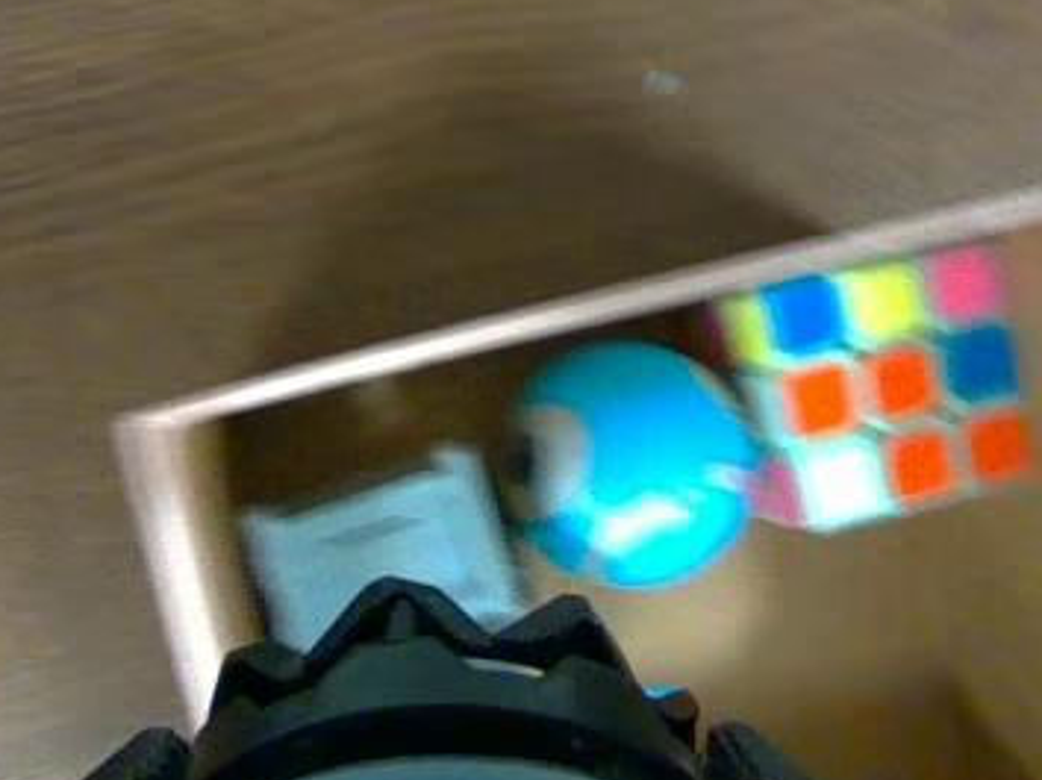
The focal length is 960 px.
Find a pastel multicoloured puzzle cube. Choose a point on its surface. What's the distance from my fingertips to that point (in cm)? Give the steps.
Where the fingertips would meet: at (447, 776), depth ≈ 9.5 cm
Pastel multicoloured puzzle cube: at (869, 348), depth ≈ 21.3 cm
Ahead = object depth - fingertip depth = 21.3 - 9.5 = 11.8 cm
Right of the fingertips ≈ 9.3 cm
Down from the fingertips ≈ -5.4 cm
Straight-line distance = √(ahead² + right² + down²) = √(11.8² + 9.3² + (-5.4)²) = 16.0 cm
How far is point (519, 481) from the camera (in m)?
0.22
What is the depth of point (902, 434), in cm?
21.4
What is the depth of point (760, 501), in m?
0.23
